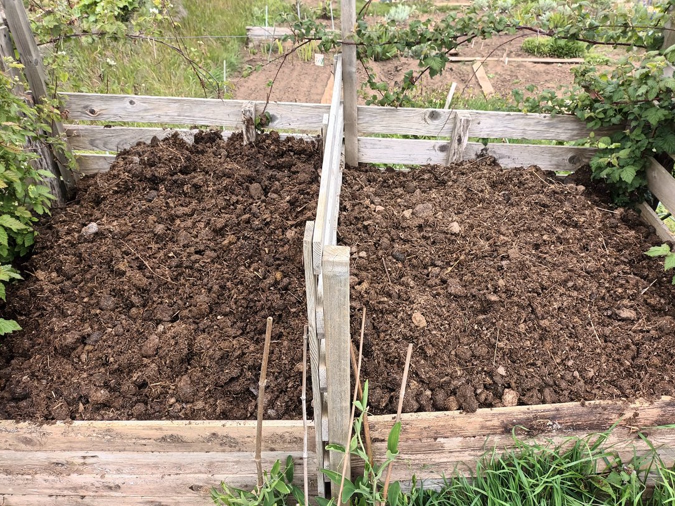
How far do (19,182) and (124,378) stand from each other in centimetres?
118

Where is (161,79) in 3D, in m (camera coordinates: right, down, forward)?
(-1.97, -1.94, 5.60)

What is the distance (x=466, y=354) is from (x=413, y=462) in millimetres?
589

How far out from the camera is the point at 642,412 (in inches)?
83.8

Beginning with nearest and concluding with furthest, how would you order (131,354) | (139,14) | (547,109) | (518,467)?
(518,467) → (131,354) → (547,109) → (139,14)

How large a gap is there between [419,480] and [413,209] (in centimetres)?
169

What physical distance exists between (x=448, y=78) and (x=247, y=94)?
8.49 ft

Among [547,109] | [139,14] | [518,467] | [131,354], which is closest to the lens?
[518,467]

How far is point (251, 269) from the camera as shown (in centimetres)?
284

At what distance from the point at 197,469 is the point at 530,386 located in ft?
5.07

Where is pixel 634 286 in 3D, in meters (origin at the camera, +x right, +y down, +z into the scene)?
(1.64, 0.18, 2.75)

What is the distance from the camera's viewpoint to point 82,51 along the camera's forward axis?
19.1ft

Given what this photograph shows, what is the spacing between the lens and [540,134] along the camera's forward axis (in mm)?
3493

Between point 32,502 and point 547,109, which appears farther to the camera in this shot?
point 547,109

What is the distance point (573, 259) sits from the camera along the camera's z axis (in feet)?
9.44

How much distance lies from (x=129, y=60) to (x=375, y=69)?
310 centimetres

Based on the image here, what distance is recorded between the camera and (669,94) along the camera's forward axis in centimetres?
290

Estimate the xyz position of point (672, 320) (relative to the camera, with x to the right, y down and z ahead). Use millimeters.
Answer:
(1733, 350, 2567)

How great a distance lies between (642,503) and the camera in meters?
2.18

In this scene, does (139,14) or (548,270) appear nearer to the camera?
(548,270)

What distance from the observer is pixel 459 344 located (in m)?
2.49

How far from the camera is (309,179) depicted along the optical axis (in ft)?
11.1

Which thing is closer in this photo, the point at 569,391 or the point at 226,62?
the point at 569,391
